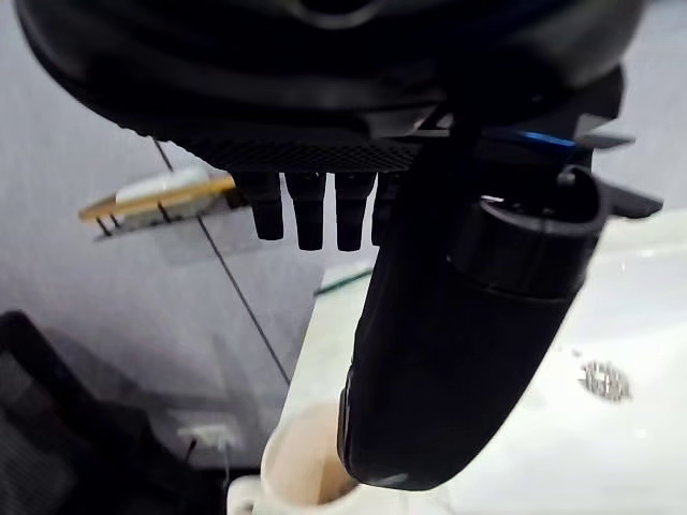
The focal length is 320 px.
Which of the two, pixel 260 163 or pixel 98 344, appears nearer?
pixel 260 163

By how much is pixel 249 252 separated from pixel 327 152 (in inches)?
24.02

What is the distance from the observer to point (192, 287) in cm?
70.5

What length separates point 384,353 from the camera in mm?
76

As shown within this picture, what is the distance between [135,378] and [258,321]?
1.496 feet

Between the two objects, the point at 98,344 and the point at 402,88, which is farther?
the point at 98,344

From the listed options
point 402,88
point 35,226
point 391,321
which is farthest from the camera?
point 35,226

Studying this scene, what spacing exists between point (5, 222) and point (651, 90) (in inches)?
46.09

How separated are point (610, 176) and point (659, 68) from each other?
14.5 cm

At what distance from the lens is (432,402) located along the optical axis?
0.077 m

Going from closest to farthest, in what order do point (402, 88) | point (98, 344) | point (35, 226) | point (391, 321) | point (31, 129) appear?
point (402, 88) < point (391, 321) < point (31, 129) < point (35, 226) < point (98, 344)

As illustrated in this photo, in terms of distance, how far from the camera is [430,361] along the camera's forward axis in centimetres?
7.1

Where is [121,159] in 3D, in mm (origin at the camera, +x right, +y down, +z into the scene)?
(-407, -195, 561)

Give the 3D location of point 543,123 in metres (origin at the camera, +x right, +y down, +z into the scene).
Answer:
(0.031, -0.024, 0.053)

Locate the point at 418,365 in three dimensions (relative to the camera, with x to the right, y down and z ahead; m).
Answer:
(0.014, 0.021, 0.072)

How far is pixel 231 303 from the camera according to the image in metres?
0.715

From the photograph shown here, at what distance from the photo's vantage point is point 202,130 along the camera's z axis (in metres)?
0.058

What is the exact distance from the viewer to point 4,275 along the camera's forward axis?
2.473 feet

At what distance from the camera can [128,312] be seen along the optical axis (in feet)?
2.521

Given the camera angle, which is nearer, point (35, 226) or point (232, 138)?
point (232, 138)

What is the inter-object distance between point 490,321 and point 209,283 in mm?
717

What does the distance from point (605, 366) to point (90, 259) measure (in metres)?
0.969

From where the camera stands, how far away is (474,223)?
5.5cm
